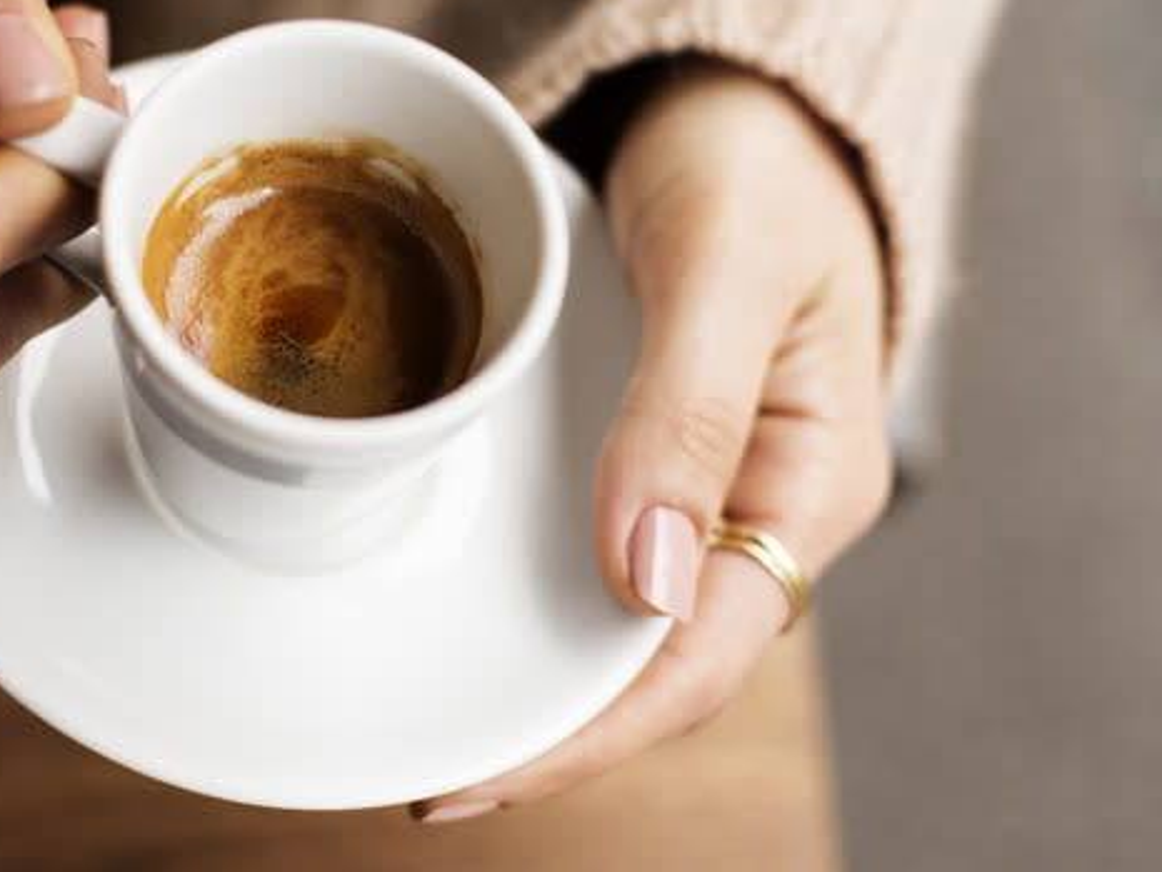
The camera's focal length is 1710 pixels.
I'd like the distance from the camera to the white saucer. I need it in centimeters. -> 26.1
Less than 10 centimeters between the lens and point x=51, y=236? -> no
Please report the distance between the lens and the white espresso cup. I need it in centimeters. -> 22.3
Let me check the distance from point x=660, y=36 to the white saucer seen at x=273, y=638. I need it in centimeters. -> 12.6
